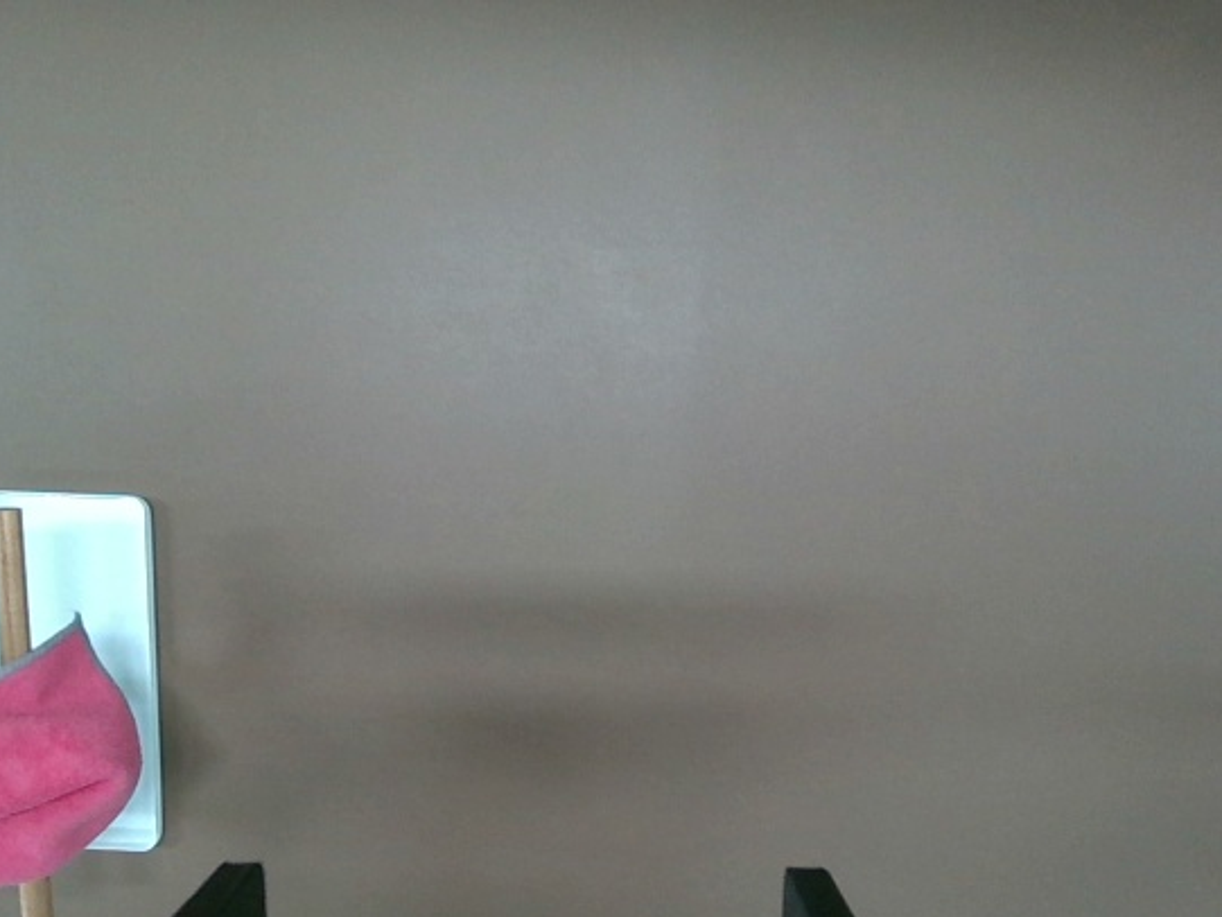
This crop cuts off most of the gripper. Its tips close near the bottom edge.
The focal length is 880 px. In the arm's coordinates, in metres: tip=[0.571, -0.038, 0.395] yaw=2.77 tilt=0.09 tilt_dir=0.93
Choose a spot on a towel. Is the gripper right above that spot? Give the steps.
Towel: at (5, 766)
Going straight down, the gripper lands at: (584, 542)
Gap right in the picture: about -0.296 m
Gap up in the picture: about -0.091 m
Picture right, in the arm's axes = (cos(yaw), sin(yaw)) = (cos(2.77), sin(2.77)) = (-0.932, 0.363)
Picture up, in the arm's axes = (-sin(yaw), cos(yaw)) = (-0.363, -0.932)
Move = gap right * picture right + gap up * picture up = -0.296 * (-0.932, 0.363) + (-0.091) * (-0.363, -0.932) = (0.309, -0.023) m
New position = tip + move = (0.571, -0.038) + (0.309, -0.023) = (0.880, -0.061) m
Distance to move = sqrt(0.309^2 + (-0.023)^2) = 0.310 m
Lined up (within 0.02 m)? 0.310 >= 0.02, so no
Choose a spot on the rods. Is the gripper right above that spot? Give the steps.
Rods: at (10, 592)
Going straight down, the gripper lands at: (584, 542)
Gap right in the picture: about -0.303 m
Gap up in the picture: about -0.007 m
Picture right, in the arm's axes = (cos(yaw), sin(yaw)) = (cos(2.77), sin(2.77)) = (-0.932, 0.363)
Picture up, in the arm's axes = (-sin(yaw), cos(yaw)) = (-0.363, -0.932)
Move = gap right * picture right + gap up * picture up = -0.303 * (-0.932, 0.363) + (-0.007) * (-0.363, -0.932) = (0.285, -0.103) m
New position = tip + move = (0.571, -0.038) + (0.285, -0.103) = (0.856, -0.141) m
Distance to move = sqrt(0.285^2 + (-0.103)^2) = 0.303 m
Lined up (within 0.02 m)? 0.303 >= 0.02, so no
